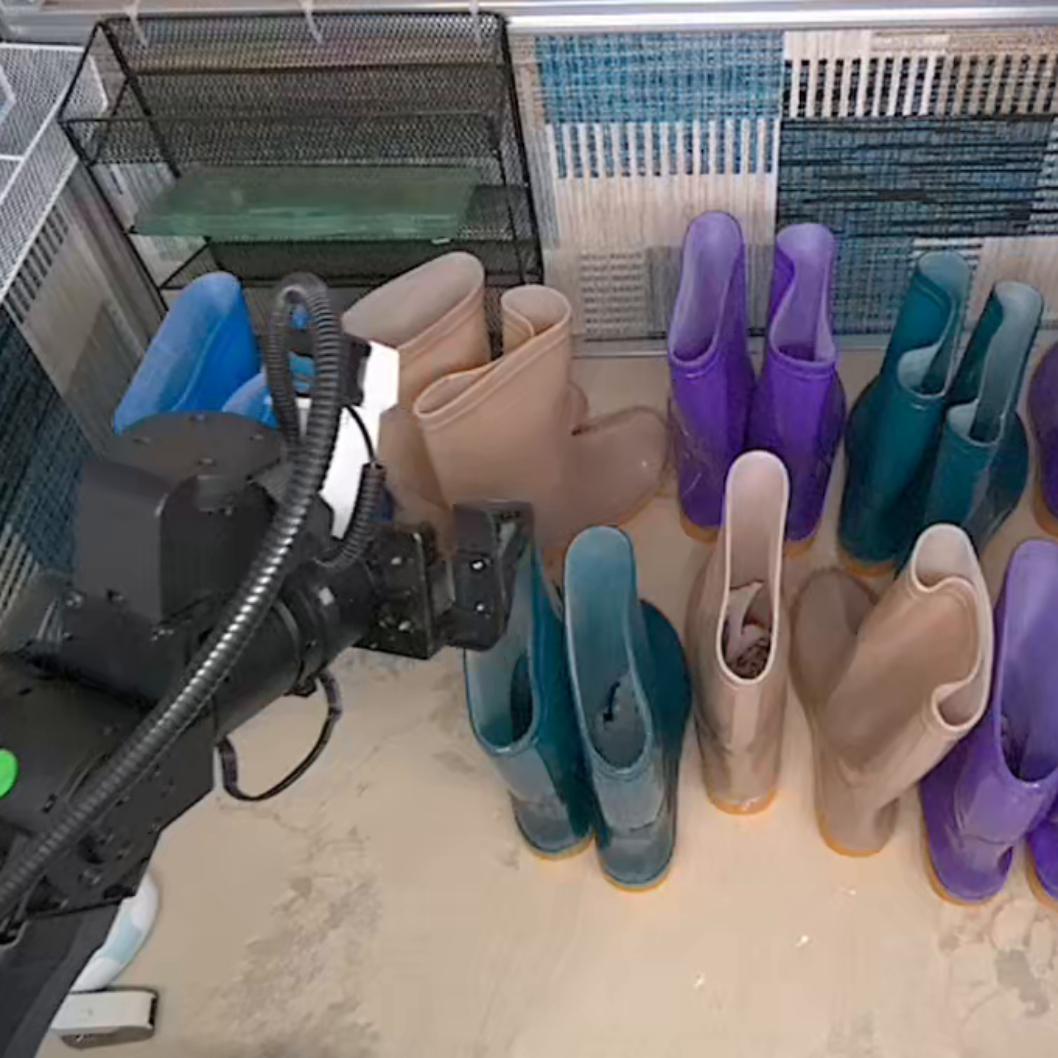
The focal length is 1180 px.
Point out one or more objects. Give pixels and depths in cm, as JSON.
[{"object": "teal boot at back", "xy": [896, 408], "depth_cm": 85.0}]
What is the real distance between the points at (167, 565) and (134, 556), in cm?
1.1
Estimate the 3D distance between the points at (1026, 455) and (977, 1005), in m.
0.50
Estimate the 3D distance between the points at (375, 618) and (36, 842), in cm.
17.8
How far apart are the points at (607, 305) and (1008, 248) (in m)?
0.41
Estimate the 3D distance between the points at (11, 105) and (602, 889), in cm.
77.0
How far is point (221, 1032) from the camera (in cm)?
82.3
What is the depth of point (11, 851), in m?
0.37
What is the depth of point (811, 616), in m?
0.99
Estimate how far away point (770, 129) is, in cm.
108.3
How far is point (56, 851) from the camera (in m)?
0.34
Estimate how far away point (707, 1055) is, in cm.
80.9
